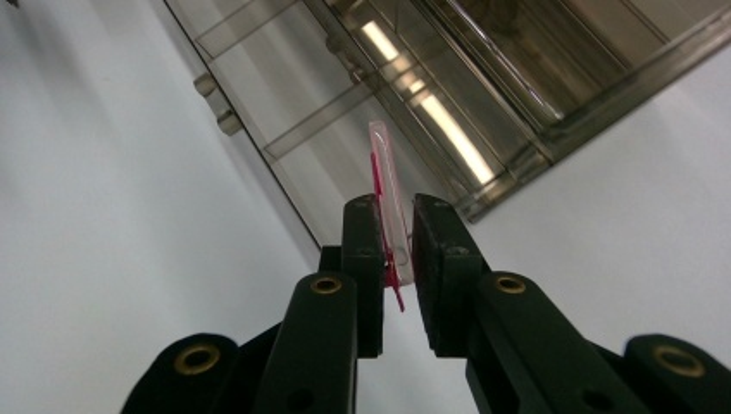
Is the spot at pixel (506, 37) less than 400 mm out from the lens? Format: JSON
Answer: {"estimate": true}
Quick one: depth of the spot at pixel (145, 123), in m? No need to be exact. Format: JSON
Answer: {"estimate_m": 0.23}
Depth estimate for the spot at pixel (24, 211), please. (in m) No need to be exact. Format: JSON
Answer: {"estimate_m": 0.23}
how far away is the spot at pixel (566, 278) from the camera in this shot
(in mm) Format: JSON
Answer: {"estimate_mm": 198}
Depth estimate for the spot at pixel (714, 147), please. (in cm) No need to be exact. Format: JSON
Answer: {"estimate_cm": 21}
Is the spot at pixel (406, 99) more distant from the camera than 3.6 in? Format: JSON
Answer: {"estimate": true}
